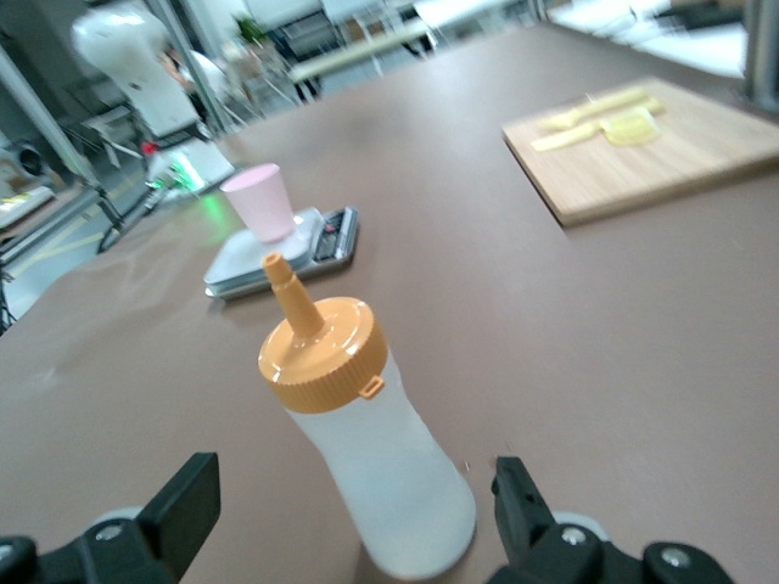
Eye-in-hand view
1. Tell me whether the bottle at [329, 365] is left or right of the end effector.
left
